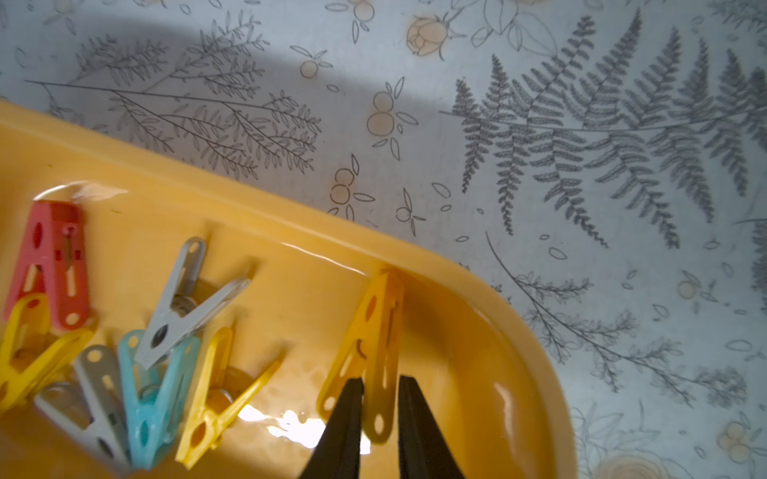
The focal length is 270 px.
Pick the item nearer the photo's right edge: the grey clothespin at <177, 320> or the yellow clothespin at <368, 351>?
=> the yellow clothespin
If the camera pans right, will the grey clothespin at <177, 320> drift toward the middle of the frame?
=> no
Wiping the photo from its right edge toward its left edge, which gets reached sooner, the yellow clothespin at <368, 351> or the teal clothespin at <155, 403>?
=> the yellow clothespin
